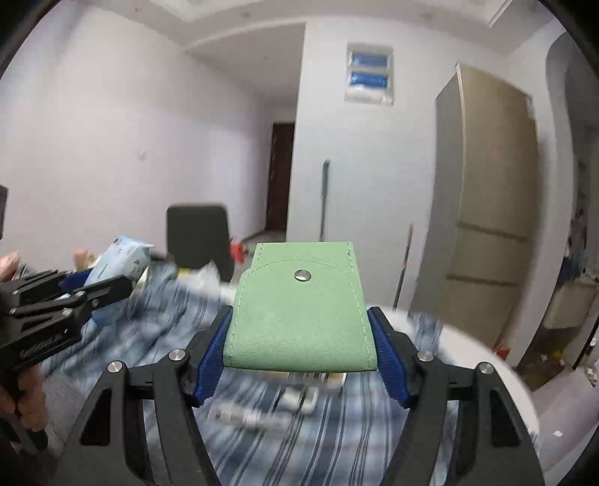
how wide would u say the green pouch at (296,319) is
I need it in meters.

Around 0.067 meters.

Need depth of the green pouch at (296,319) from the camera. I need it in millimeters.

Around 108 millimeters.

